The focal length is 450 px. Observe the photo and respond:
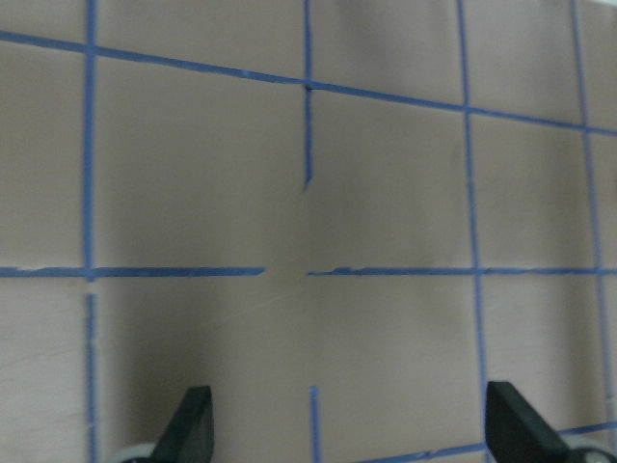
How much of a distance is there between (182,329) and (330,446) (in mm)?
211

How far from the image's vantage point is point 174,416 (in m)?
0.124

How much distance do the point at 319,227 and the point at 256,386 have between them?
7.36 inches

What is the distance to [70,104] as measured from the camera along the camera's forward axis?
17.31 inches

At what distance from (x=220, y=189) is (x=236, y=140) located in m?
0.058

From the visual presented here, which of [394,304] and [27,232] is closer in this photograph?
[27,232]

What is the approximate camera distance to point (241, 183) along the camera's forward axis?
0.492 m

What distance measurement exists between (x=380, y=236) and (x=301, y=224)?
0.103 m

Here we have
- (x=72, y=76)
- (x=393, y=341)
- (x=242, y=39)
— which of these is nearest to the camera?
(x=72, y=76)

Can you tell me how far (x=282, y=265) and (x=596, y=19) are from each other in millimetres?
570

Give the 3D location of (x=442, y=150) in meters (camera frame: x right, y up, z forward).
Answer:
(0.162, 0.103, 0.581)

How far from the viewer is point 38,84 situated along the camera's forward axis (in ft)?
1.417

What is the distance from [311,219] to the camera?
1.698ft

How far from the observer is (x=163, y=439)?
0.114 metres

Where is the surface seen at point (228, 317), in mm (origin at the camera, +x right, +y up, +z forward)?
(-93, -92, 477)

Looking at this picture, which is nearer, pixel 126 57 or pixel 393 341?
pixel 126 57

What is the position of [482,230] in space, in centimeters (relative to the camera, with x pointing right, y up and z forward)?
(21.8, 0.1, 59.1)

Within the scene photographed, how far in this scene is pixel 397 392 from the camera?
0.537 meters

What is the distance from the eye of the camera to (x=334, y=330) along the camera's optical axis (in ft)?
1.691

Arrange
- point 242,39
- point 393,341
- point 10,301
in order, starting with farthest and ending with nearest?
point 393,341
point 242,39
point 10,301

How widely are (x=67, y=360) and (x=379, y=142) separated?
41.1cm

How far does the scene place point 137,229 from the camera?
453 mm

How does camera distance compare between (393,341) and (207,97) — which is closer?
(207,97)
